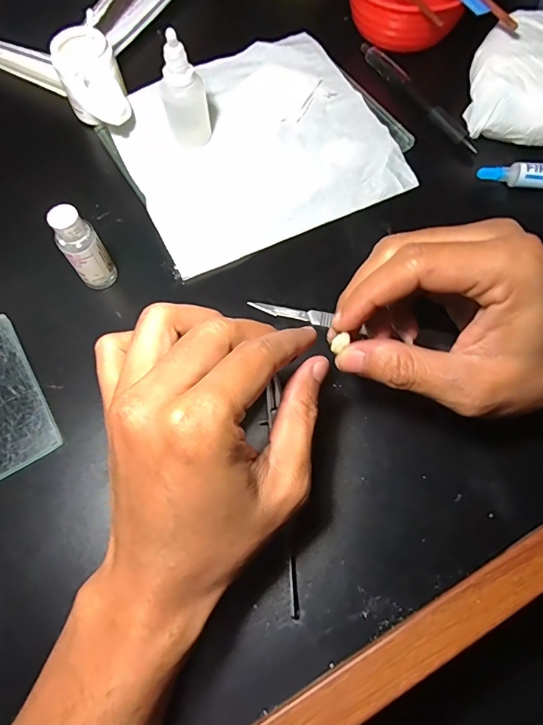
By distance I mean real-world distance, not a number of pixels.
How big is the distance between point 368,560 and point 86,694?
0.143 metres

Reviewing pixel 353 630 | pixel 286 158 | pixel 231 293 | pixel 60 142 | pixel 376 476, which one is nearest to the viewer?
pixel 353 630

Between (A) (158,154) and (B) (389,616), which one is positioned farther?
(A) (158,154)

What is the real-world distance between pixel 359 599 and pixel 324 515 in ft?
0.145

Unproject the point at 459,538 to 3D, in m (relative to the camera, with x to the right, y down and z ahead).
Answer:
(0.102, 0.095, 0.240)

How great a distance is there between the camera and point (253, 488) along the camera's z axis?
17.7 centimetres

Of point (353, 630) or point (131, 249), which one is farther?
point (131, 249)

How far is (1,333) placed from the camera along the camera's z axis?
0.931 feet

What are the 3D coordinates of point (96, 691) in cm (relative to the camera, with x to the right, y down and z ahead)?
(-6.4, 12.0, 16.2)

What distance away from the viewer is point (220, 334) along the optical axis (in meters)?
0.191

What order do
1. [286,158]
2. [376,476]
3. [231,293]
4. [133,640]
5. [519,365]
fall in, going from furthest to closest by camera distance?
[286,158] → [231,293] → [376,476] → [519,365] → [133,640]

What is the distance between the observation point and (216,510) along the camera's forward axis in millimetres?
166

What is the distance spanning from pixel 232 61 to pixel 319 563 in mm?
384

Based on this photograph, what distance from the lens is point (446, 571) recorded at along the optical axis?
0.234 metres

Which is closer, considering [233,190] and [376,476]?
[376,476]

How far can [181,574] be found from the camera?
17.0 centimetres

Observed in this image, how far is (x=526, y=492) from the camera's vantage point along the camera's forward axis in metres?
0.248

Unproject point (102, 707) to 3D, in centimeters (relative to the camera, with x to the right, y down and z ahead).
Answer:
(-6.1, 12.4, 15.9)

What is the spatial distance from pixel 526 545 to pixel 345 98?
13.15 inches

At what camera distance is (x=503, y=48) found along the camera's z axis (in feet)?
1.065

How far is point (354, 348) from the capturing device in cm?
21.1

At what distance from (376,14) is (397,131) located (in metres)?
0.099
